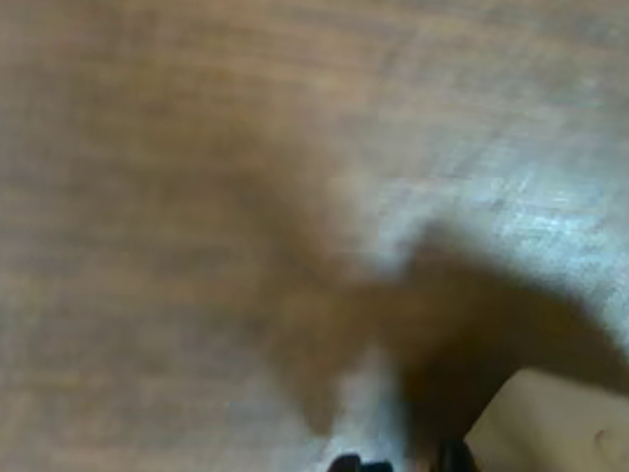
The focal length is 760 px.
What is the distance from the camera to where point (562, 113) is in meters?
0.080

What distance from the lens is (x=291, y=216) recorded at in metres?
0.082

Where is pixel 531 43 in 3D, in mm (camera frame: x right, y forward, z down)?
(22, 76, -20)

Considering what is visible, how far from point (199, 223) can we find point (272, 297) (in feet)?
0.041

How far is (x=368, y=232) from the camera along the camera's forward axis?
8.5 centimetres

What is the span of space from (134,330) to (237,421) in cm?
1.9

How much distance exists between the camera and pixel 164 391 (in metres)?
0.092

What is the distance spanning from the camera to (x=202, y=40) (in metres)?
0.072

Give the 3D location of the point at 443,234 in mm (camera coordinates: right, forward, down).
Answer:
(15, 86, 0)

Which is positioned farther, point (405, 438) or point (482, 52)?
point (405, 438)

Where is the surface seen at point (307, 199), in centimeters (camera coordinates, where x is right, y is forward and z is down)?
(-0.1, 8.2, -0.4)

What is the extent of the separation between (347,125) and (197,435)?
44 millimetres

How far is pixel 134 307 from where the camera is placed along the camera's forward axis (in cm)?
8.6

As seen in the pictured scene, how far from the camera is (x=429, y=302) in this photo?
9.1 cm

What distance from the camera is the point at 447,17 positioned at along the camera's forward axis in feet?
0.241

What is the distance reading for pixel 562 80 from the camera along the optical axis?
7.8cm

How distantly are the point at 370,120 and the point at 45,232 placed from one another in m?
0.035

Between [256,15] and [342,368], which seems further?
[342,368]

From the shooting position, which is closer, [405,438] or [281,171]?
[281,171]

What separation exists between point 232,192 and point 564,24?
3.8cm

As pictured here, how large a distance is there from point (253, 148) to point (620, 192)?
4.3 centimetres
